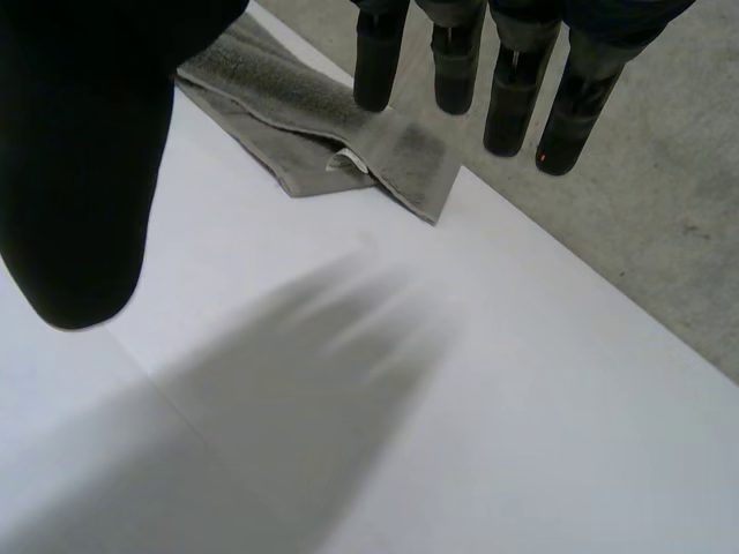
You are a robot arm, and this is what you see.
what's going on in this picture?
a black robot hand is held over a white surface, casting a shadow on it, with a folded grey towel lying near the edge.
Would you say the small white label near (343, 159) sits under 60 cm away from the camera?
Yes.
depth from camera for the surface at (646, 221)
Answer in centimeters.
54.9 cm.
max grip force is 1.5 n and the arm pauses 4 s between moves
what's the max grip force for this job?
the max grip force is 1.5 n.
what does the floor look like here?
grey, speckled concrete
